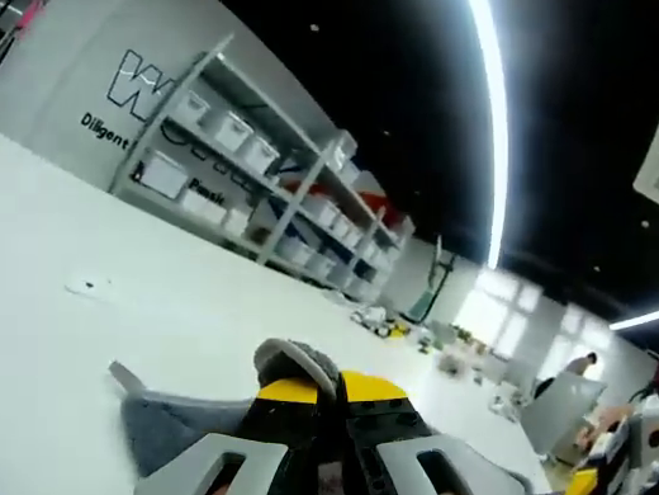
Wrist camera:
Estimate how far the surface at <340, 237> lies from the surface at <447, 210> in the physical scene. Use feet. Answer in JSON. Answer: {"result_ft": 8.2}
Where in the image can you see a bright strip light? Answer in JSON. Answer: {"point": [494, 114]}
The surface at <147, 276> vs the surface at <133, 135>, which is nearer the lens? Answer in JSON. Answer: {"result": "surface at <147, 276>"}
